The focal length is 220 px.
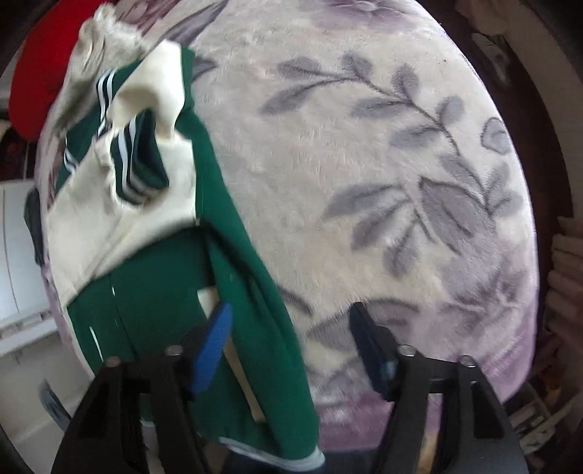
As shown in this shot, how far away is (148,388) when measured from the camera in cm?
5.9

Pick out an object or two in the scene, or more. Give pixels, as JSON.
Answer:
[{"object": "flowered blanket", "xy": [364, 153]}, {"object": "fuzzy cream garment", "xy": [106, 40]}, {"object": "red garment", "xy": [31, 84]}]
